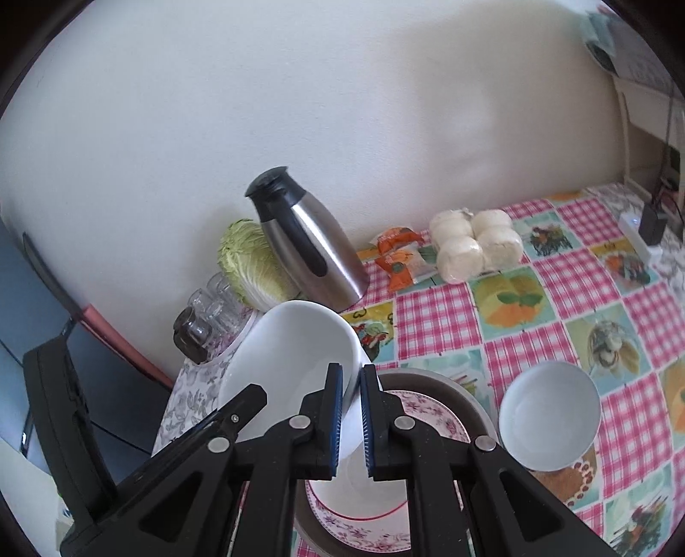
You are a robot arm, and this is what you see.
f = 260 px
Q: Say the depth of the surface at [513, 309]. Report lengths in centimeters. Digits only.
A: 32.4
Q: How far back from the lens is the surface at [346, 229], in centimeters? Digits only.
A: 59.6
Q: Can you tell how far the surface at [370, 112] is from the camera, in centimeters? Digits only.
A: 40.2
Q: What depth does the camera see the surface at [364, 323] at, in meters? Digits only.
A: 0.445
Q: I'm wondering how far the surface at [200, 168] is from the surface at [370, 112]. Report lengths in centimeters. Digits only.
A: 40.2
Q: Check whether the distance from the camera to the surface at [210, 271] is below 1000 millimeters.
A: Yes.
